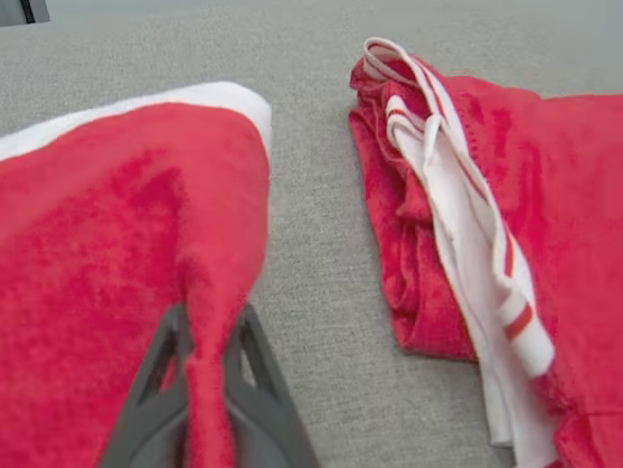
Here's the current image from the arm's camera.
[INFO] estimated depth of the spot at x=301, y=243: 8.0 in
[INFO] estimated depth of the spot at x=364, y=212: 8.6 in
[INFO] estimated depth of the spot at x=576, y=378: 6.1 in
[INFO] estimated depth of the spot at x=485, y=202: 7.1 in
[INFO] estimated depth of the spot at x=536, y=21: 14.6 in
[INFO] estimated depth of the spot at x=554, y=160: 8.7 in
